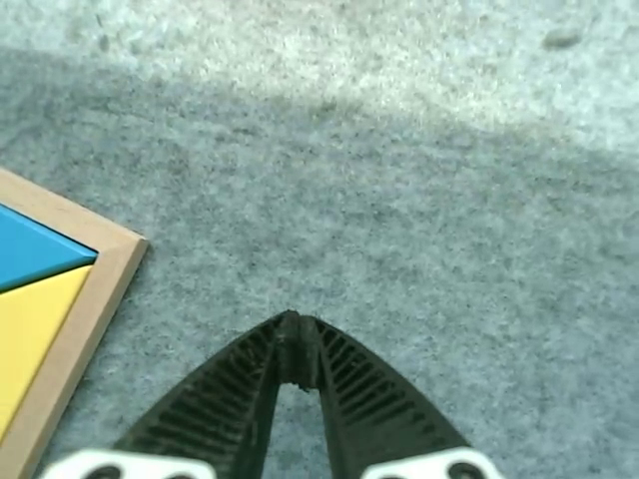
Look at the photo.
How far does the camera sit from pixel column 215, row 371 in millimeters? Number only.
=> 100
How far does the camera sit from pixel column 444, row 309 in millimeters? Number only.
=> 151
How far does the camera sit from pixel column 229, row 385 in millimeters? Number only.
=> 96
